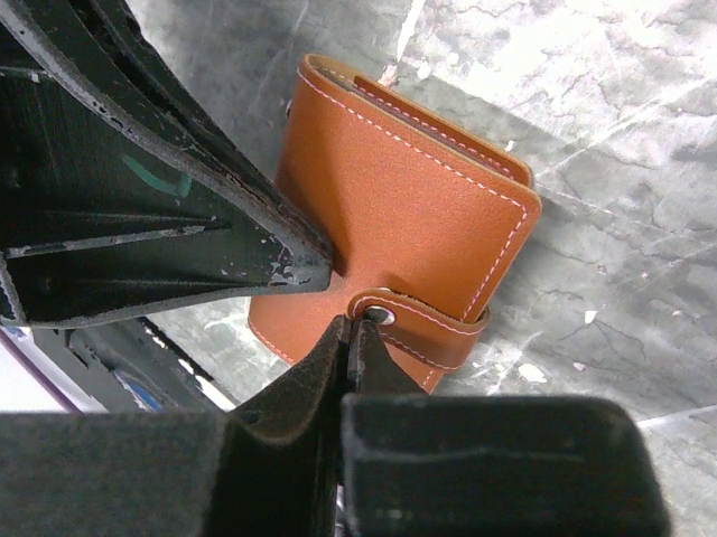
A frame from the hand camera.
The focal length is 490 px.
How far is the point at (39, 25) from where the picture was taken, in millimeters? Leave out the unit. 88
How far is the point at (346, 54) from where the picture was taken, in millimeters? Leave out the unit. 140
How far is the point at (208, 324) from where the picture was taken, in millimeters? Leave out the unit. 243
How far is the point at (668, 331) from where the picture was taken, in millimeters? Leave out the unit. 124
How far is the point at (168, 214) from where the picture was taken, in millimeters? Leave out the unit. 125
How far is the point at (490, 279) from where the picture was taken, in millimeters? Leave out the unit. 124
